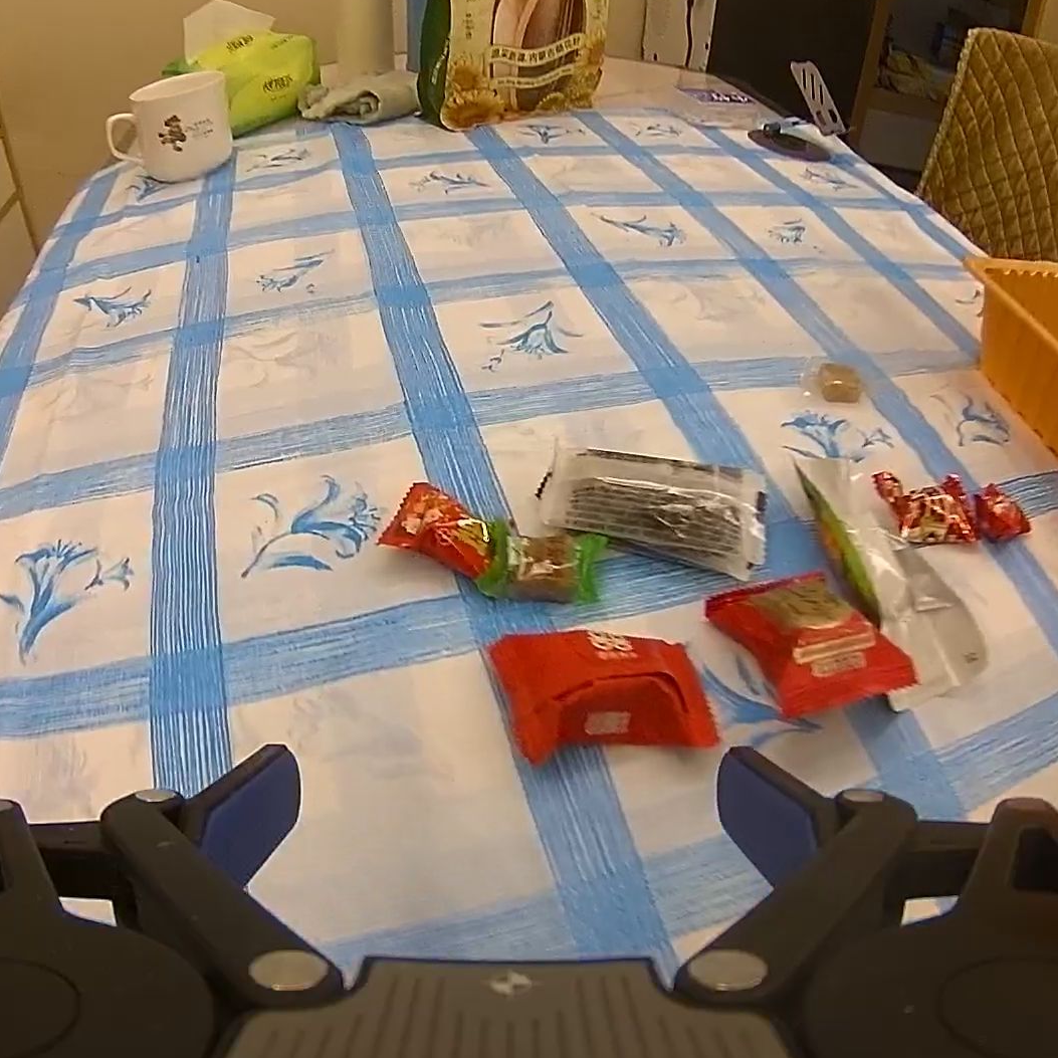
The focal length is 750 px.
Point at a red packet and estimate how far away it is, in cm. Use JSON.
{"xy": [600, 692], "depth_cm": 22.3}
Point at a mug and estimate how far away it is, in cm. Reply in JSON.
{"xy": [178, 130], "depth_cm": 49.3}
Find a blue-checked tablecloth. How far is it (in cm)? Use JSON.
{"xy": [288, 361], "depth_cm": 36.4}
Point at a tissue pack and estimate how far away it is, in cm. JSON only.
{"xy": [253, 84], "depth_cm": 57.8}
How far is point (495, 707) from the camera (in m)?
0.246
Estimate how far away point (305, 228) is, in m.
0.461
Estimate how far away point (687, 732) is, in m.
0.229
